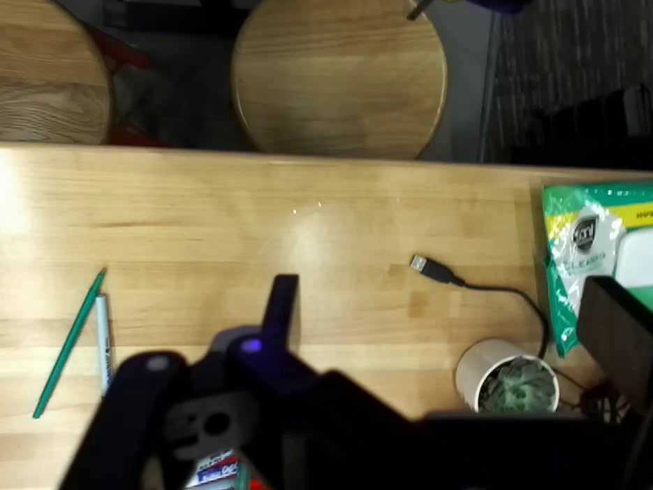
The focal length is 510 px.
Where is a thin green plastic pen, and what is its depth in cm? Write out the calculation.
Pixel: (96, 284)
Endpoints: (35, 418), (103, 268)
Size in pixels = sqrt((103 - 35)**2 + (418 - 268)**2) = 165 px
Physical size ~ 14.7 cm
Distance from the camera = focal length * physical size / size in pixels = 510 * 14.7 / 165 = 45.4 cm
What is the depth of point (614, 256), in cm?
46.7
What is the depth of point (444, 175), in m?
0.491
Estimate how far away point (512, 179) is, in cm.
50.3
